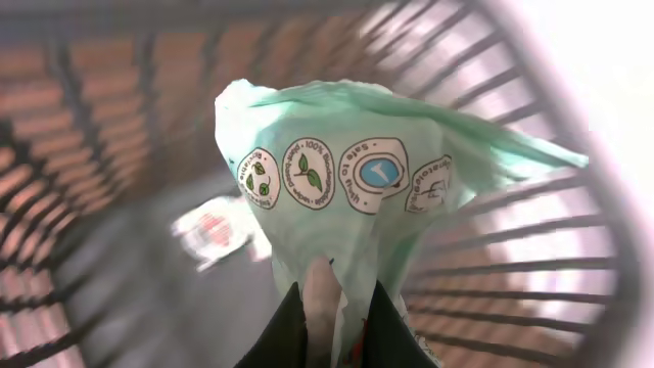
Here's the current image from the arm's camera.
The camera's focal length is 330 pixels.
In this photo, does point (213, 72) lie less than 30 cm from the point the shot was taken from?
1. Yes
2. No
1.
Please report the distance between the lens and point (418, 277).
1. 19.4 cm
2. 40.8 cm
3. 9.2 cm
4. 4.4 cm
2.
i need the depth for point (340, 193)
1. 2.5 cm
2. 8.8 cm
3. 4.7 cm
2.
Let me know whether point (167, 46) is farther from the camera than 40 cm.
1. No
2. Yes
1.
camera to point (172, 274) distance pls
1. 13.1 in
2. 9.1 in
1.
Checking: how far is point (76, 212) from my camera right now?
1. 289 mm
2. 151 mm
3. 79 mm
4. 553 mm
1.
